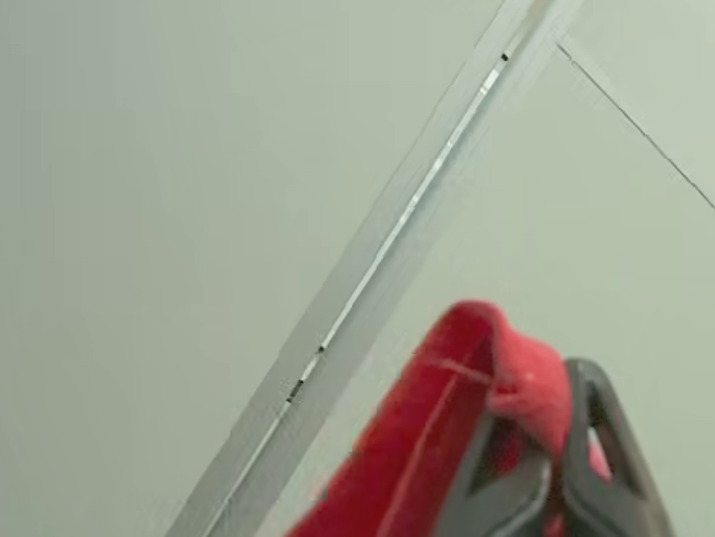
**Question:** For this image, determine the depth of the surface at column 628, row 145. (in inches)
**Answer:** about 34.2 in

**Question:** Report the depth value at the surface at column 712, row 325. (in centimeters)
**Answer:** about 94.9 cm

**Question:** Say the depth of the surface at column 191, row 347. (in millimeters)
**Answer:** about 716 mm

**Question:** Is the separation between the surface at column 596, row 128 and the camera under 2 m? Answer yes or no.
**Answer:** yes

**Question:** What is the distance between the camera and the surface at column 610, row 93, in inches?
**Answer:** about 33.4 in

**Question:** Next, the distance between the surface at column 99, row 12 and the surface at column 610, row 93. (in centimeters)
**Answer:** about 52.6 cm

